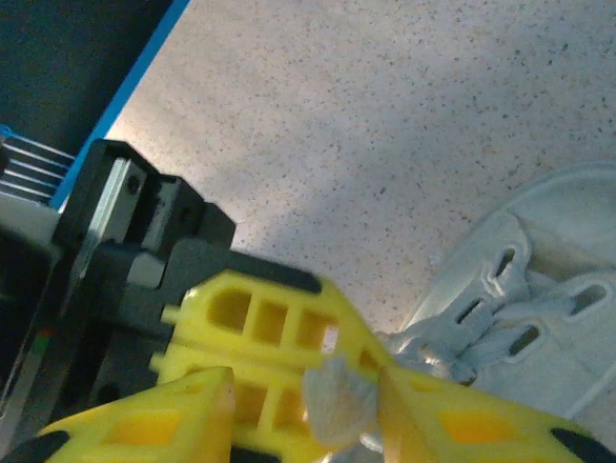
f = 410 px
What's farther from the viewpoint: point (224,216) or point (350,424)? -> point (224,216)
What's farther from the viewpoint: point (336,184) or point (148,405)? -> point (336,184)
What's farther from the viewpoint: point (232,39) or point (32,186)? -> point (32,186)
